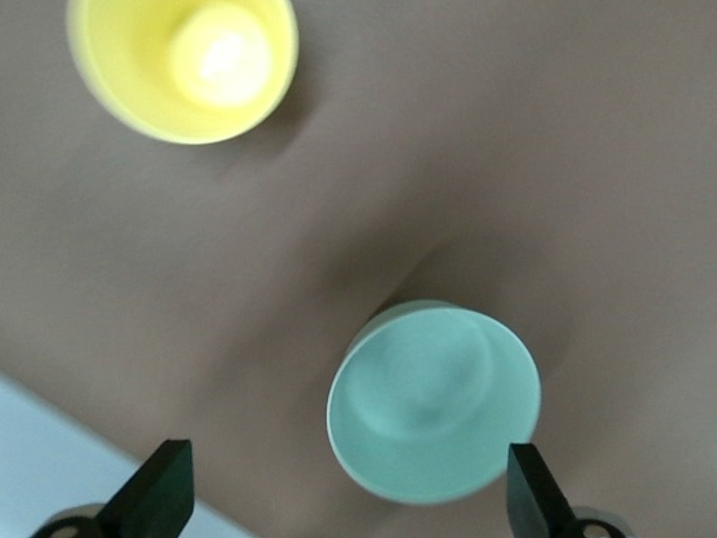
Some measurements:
I need to know if the surface at (301, 83) is closer than 30 inches to the camera.
=> yes
Compute the depth difference, the surface at (204, 483) minus the surface at (468, 50). Round it. Use a full sentence.
=> From the camera, the surface at (204, 483) is more distant than the surface at (468, 50) by 3 inches.
nearer the camera? the surface at (156, 31) or the surface at (69, 221)
Use a full sentence.
=> Of the surface at (156, 31) and the surface at (69, 221), the lower depth value goes to the surface at (156, 31).
What's the distance from my viewpoint to the surface at (615, 182)? Round it. Use a full sentence.
=> In this image, the depth of the surface at (615, 182) is roughly 12 inches.
How far from the surface at (468, 50) is the surface at (301, 83)? Round it. Use a full sentence.
=> From the surface at (301, 83) to the surface at (468, 50) it is 4 inches.
depth from camera for the surface at (559, 388)
Round it. Use a full sentence.
=> The surface at (559, 388) has a depth from the camera of 14 inches.
